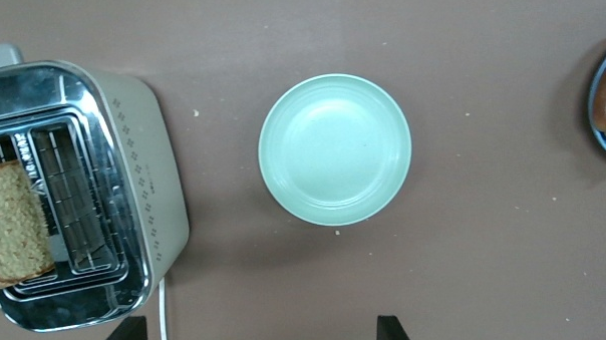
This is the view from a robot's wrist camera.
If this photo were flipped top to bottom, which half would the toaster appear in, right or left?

left

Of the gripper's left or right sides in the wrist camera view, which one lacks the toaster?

right

